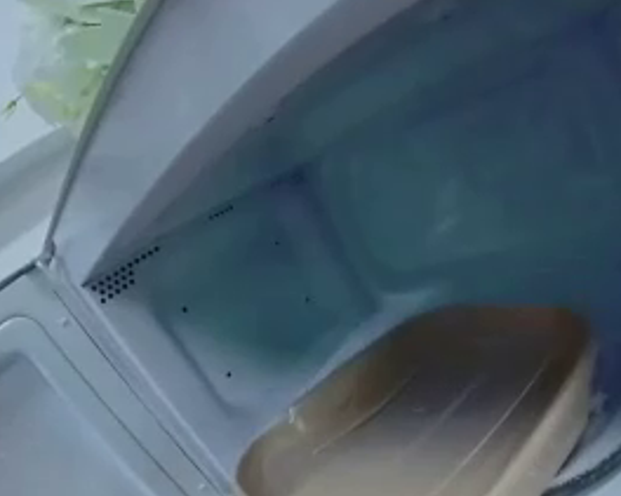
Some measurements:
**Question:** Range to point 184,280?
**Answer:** Looking through the camera, point 184,280 is about 25.6 cm away.

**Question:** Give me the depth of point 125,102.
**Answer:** Along the camera's viewing axis, point 125,102 is 10.3 cm out.

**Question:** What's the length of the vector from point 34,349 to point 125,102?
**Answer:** The distance separating point 34,349 and point 125,102 is roughly 16.3 cm.

